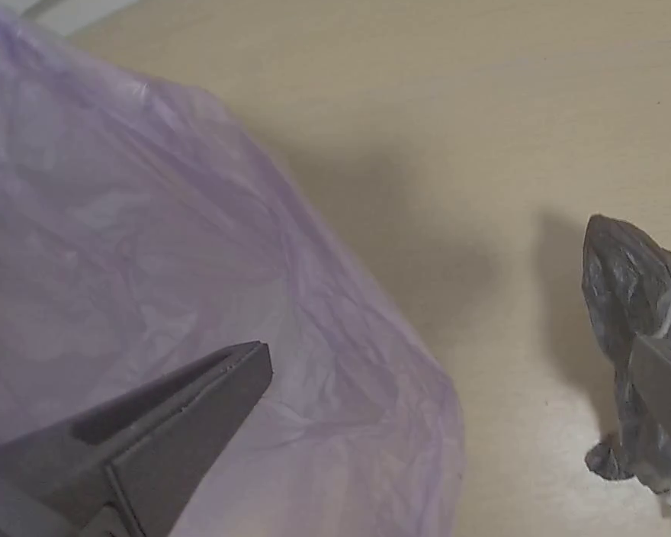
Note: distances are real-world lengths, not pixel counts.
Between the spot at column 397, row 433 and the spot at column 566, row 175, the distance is 20.6cm.
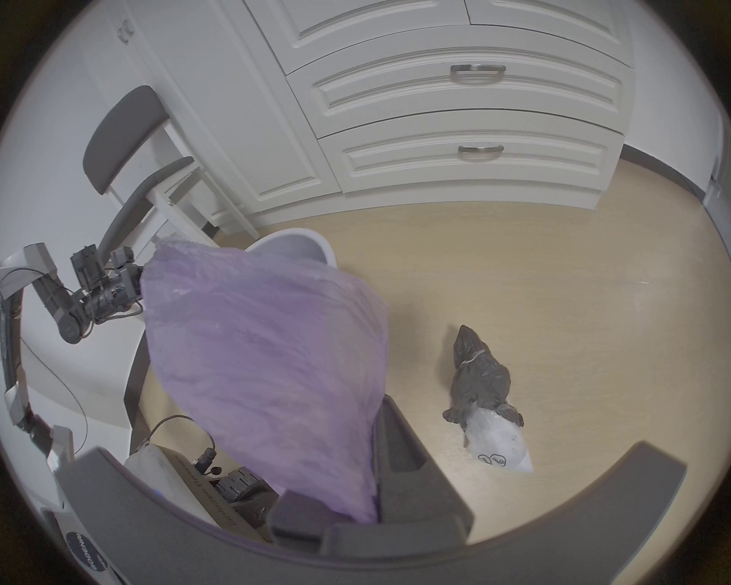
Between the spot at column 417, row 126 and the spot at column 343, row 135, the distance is 18.3cm.
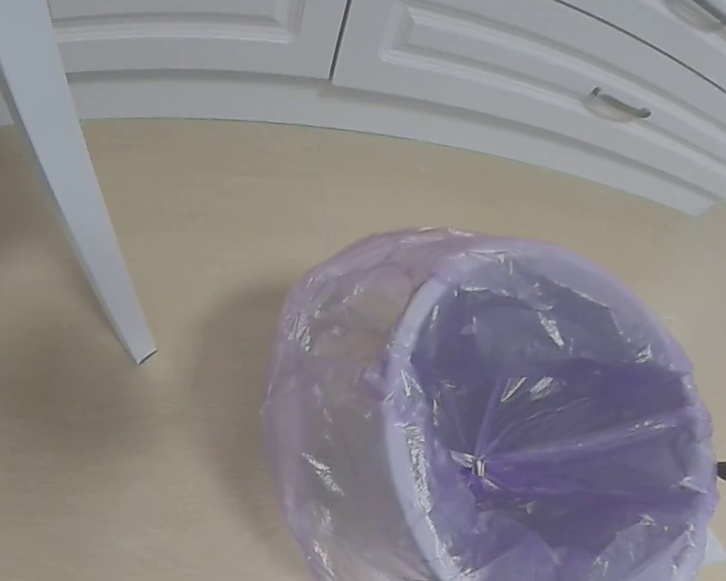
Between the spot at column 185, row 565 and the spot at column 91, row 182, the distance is 31.9cm.
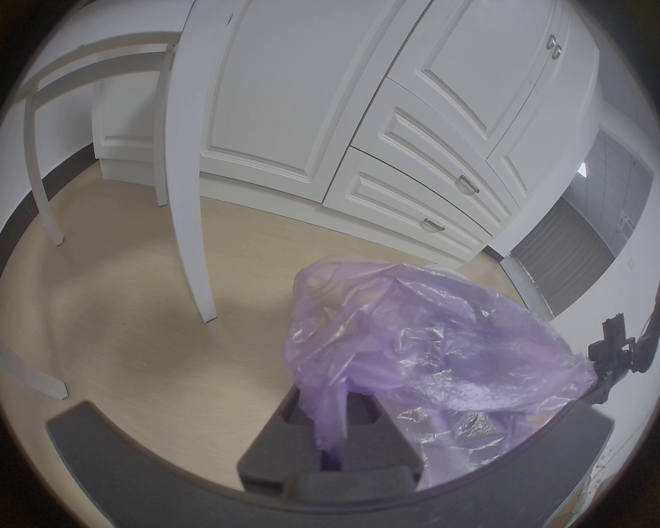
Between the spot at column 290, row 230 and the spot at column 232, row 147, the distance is 27.0cm.
